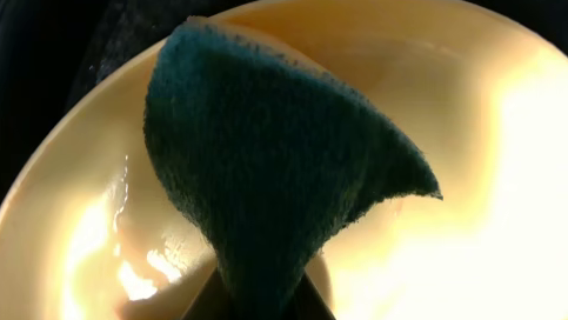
The distance separating the green sponge at (267,164) and the yellow plate at (468,164) is roughly 0.075m.
The spot at (550,127) lies at roughly 0.111m from the camera.
The straight-line distance between the spot at (264,132) and the spot at (550,127) is 0.088m.
